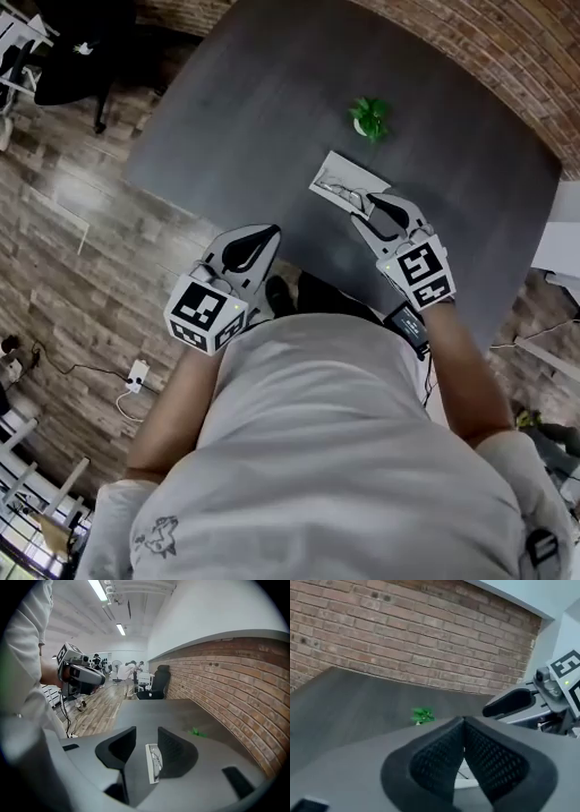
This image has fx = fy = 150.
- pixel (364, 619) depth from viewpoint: 70 cm
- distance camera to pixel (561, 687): 16 cm
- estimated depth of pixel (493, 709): 26 cm
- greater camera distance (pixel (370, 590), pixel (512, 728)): Pixel (370, 590)
